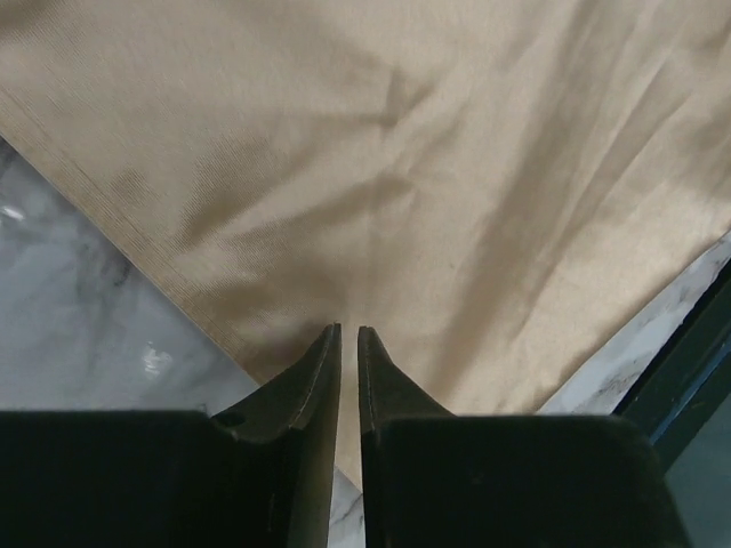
1. Compute the depth of the cloth at (400, 170) in camera coordinates. I need it in inches.
5.8 in
2. Depth reading at point (294, 240)? I need it in inches.
5.5 in
3. Identify the one closer to the camera: point (65, 296) or point (279, 353).
Point (65, 296)
4. How much distance separates the camera from point (18, 370)? I need it in inches.
4.7 in
5. need distance the cloth at (400, 170) to point (65, 296)
I need it in inches.
4.1 in
